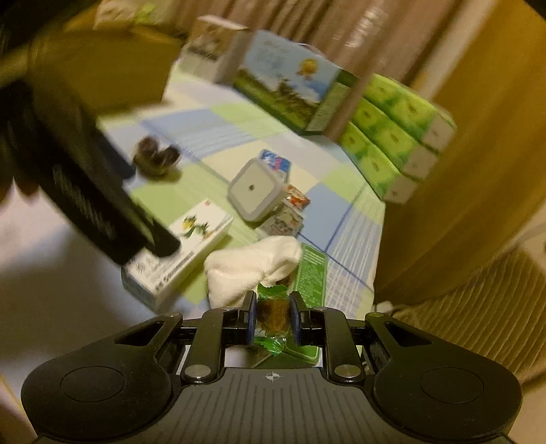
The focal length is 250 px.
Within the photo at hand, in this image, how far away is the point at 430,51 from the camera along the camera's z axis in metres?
0.91

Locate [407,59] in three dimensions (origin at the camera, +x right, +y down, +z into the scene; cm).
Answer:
(75.3, -97.7, 100.4)

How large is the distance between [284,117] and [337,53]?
99.3 centimetres

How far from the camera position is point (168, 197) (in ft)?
0.89

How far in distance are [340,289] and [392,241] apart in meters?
0.54

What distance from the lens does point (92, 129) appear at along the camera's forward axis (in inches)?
5.42

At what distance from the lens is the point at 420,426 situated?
0.03 m

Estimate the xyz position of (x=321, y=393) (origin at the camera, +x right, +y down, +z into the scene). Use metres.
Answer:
(0.012, 0.036, 0.050)

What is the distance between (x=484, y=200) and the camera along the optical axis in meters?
0.56

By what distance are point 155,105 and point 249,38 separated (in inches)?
15.62

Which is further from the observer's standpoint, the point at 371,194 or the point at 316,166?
the point at 371,194

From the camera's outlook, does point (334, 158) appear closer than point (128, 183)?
No

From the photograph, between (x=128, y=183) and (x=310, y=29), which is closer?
(x=128, y=183)

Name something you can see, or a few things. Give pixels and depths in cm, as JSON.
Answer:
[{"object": "crumpled white cloth", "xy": [251, 265], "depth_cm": 18.1}, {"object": "flat green packet", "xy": [312, 273], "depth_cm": 20.4}, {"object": "green wrapper", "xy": [273, 313], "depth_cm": 12.0}]

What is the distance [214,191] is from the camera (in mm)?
315

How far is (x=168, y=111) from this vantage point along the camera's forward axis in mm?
411

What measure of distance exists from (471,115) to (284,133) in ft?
1.71

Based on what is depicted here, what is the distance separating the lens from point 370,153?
574 mm
